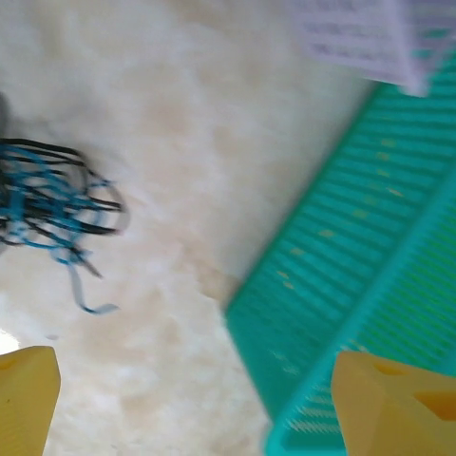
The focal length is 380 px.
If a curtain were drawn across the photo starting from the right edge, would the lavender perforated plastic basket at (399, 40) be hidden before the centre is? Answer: Yes.
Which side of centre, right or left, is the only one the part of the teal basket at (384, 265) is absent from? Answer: Left.
